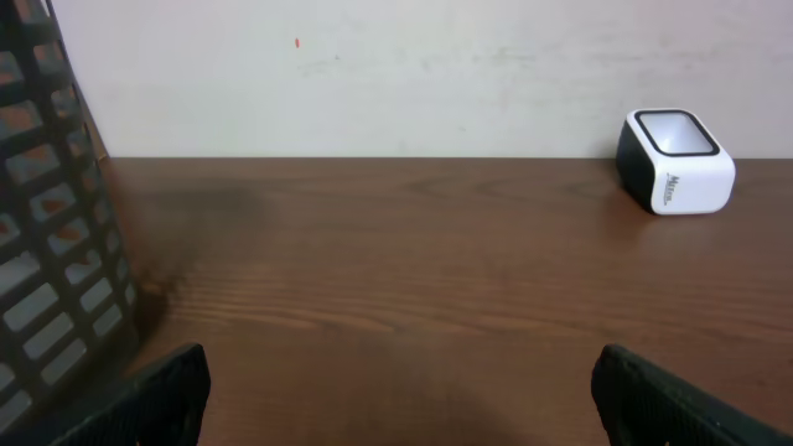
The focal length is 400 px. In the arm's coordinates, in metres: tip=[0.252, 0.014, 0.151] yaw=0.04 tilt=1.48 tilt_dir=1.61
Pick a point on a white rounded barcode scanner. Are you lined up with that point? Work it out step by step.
White rounded barcode scanner: at (675, 166)
Spot straight below the gripper: below the image
Error right in the image: about 0.287 m
Error up in the image: about 0.323 m
Image right, in the arm's axes = (cos(yaw), sin(yaw)) = (cos(0.04), sin(0.04)) = (0.999, 0.040)
Image up, in the arm's axes = (-sin(yaw), cos(yaw)) = (-0.040, 0.999)
Move = error right * image right + error up * image up = 0.287 * (0.999, 0.040) + 0.323 * (-0.040, 0.999) = (0.274, 0.334) m
Goal = tip + move = (0.252, 0.014) + (0.274, 0.334) = (0.526, 0.348) m
Length of the move = sqrt(0.274^2 + 0.334^2) = 0.432 m
Lined up (within 0.02 m)? 0.432 >= 0.02, so no
